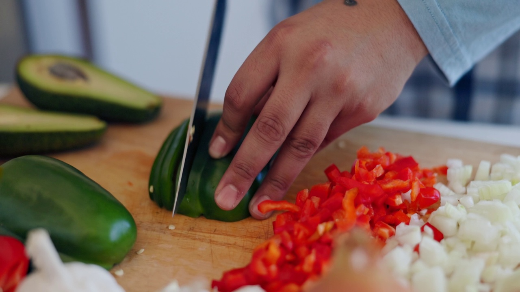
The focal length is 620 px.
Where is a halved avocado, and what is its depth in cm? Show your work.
Position in the image: (83, 90)
Edge pixels: (16, 70), (159, 110)
Size in pixels = √((159 - 16)² + (110 - 70)²) = 148 px
True size ≈ 12.6 cm
Distance from the camera = focal length · true size / size in pixels = 620 · 12.6 / 148 = 52.8 cm
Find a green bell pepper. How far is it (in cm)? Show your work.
Position in the image: (197, 177)
Edge pixels: (161, 149), (248, 216)
Size in pixels = √((248 - 161)² + (216 - 149)²) = 110 px
True size ≈ 7.1 cm
Distance from the camera = focal length · true size / size in pixels = 620 · 7.1 / 110 = 40.0 cm
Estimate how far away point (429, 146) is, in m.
0.481
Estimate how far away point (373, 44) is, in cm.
38.9
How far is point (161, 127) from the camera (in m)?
0.526
